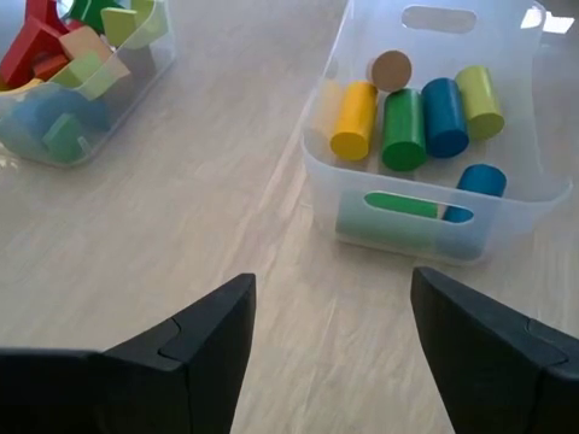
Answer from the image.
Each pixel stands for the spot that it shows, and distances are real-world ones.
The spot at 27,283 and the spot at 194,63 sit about 9.9 inches from each other.
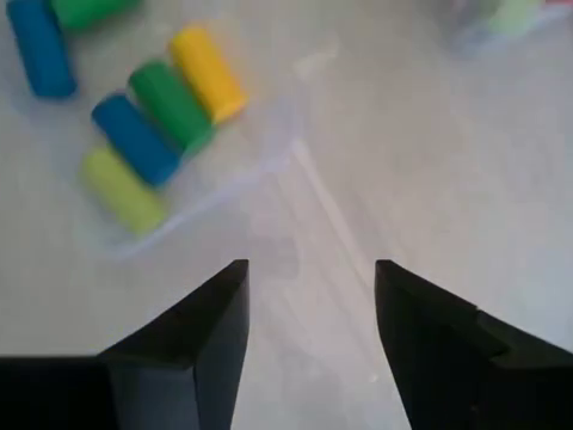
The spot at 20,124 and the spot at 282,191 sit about 7.8 inches from each other.
